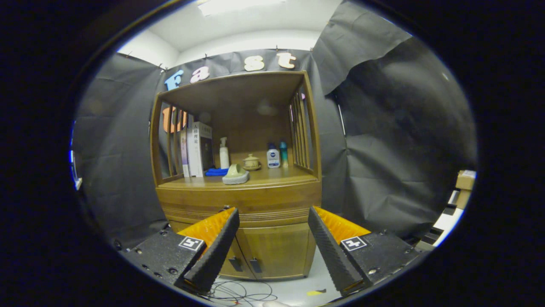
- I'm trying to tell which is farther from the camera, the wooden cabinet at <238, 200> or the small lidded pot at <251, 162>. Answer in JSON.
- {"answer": "small lidded pot"}
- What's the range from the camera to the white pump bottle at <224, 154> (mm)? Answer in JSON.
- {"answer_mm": 631}
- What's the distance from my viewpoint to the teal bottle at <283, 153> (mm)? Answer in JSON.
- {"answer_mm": 681}
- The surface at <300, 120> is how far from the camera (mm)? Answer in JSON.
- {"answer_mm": 492}
